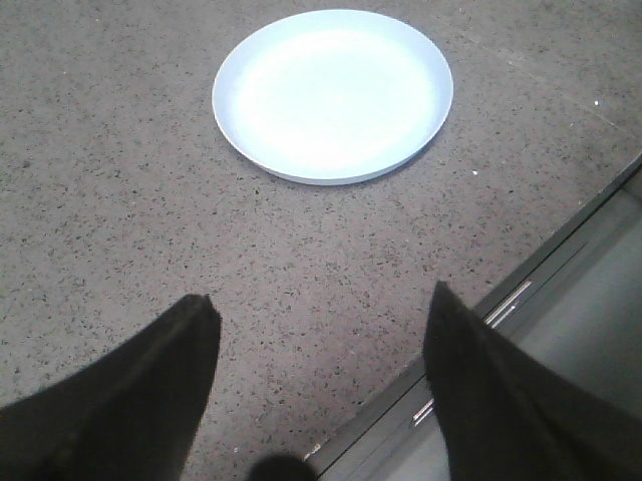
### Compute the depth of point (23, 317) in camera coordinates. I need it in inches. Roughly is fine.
12 in

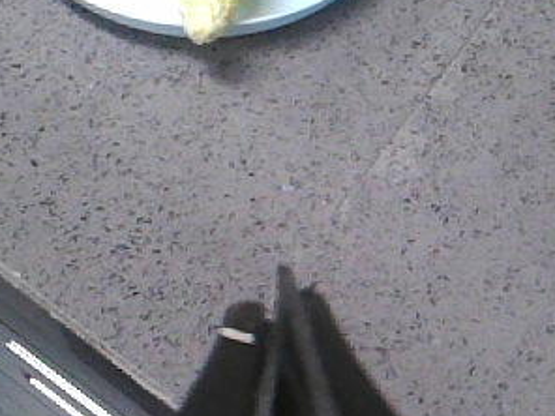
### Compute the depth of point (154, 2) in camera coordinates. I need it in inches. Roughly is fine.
15 in

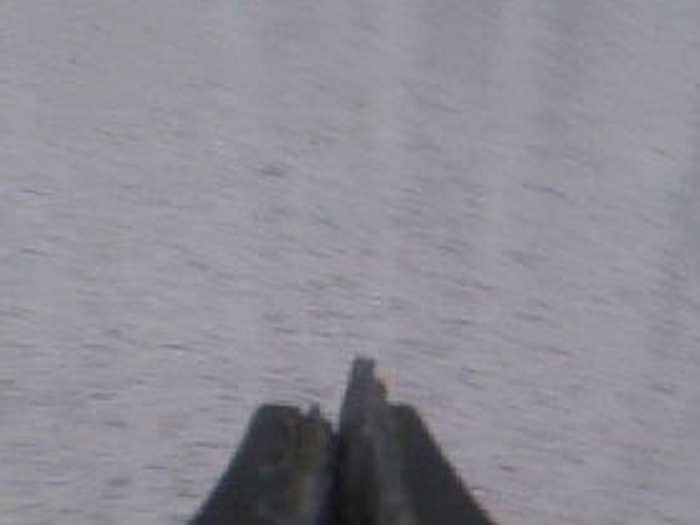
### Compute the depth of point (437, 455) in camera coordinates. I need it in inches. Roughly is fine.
4 in

